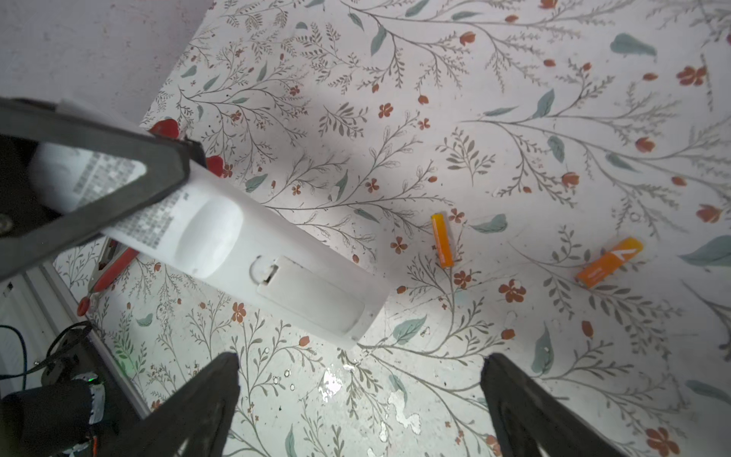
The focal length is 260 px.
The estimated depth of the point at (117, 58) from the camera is 42.2 cm.
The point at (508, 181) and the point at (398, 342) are 15.4 cm apart.
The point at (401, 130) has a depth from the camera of 25.8 cm.
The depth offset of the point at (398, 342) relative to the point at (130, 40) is -21.9 cm.
